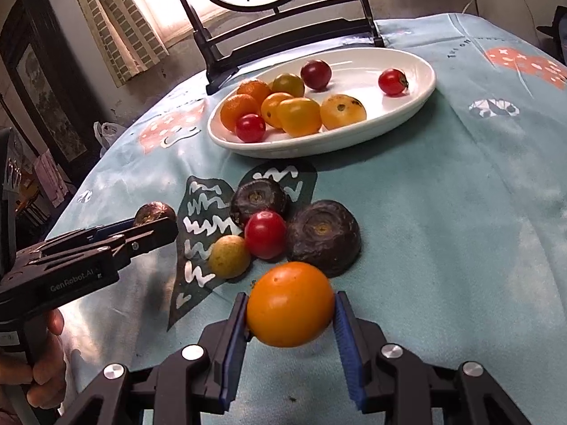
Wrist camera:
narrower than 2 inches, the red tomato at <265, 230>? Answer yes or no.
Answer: Yes.
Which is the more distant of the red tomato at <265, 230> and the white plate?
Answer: The white plate.
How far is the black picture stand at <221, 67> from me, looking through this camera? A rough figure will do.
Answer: Roughly 20 inches.
